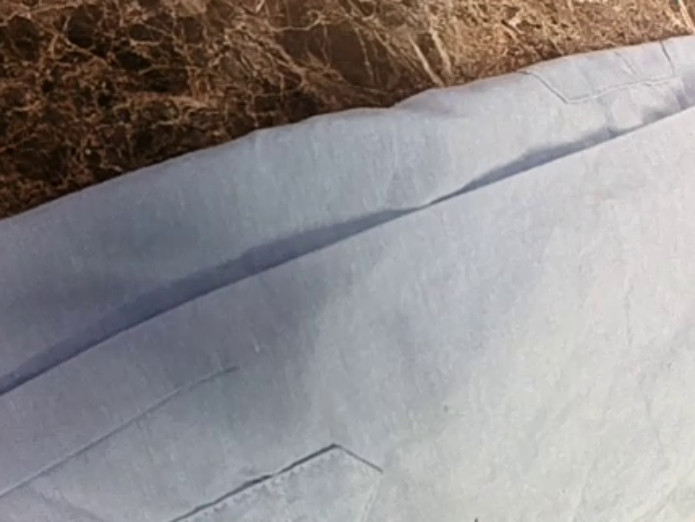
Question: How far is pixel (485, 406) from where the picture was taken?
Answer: roughly 17.9 cm

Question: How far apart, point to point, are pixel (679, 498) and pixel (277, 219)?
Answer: roughly 26.5 cm

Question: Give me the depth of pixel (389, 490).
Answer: roughly 16.1 cm

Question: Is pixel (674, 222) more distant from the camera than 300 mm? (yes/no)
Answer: no

